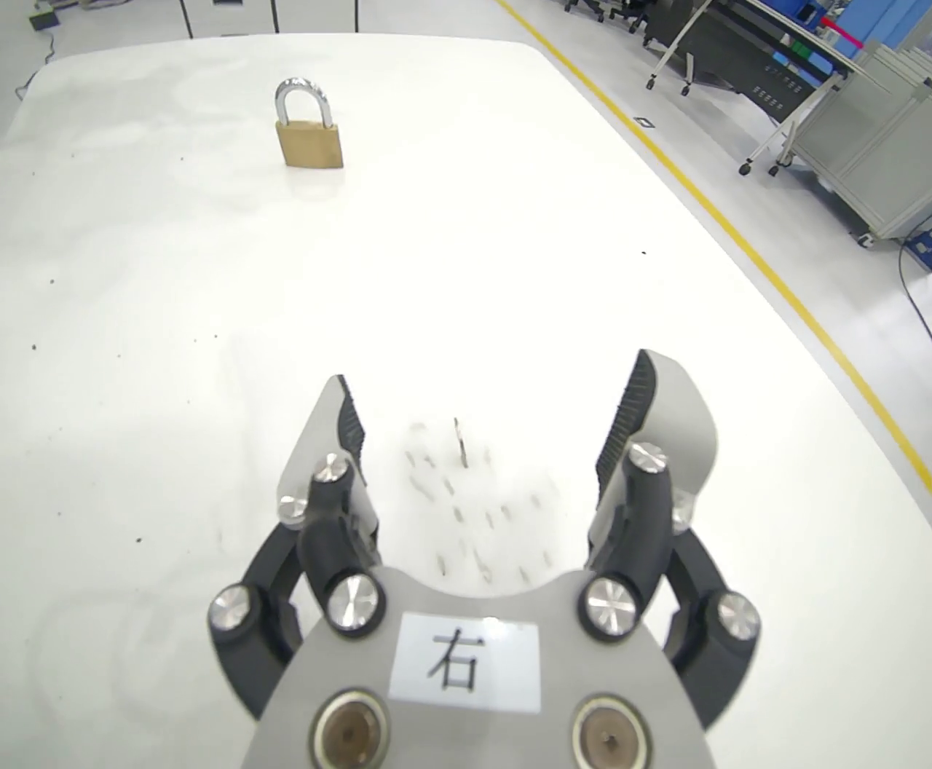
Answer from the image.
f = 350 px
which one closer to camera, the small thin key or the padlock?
small thin key
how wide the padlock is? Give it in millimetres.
44
